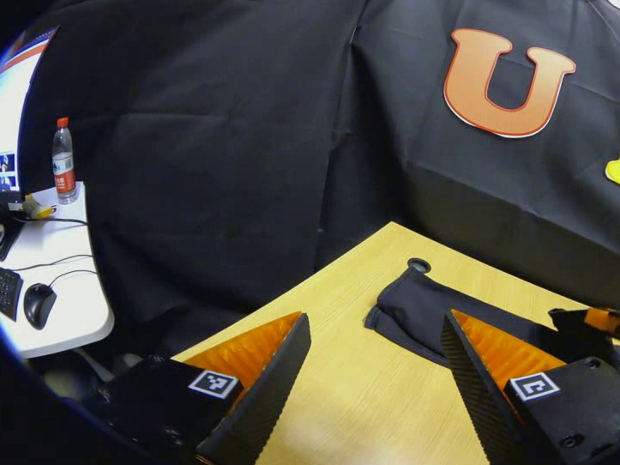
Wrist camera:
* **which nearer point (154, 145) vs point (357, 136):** point (154, 145)
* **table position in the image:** (351, 410)
